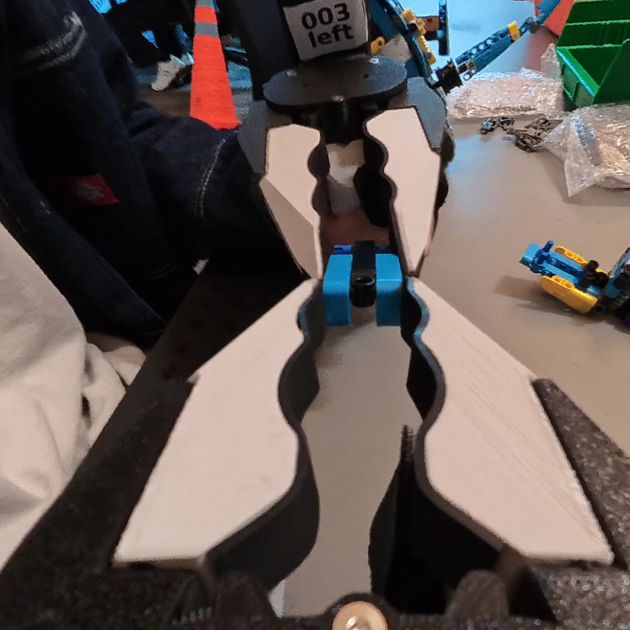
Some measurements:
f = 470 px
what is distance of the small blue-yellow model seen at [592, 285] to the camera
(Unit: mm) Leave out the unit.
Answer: 299
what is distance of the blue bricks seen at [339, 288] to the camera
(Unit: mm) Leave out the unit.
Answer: 141
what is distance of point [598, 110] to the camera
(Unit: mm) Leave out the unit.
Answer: 443
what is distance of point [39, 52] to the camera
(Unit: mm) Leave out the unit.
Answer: 270
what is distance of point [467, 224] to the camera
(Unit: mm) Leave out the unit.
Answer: 407
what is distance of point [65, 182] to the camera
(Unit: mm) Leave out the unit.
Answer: 330
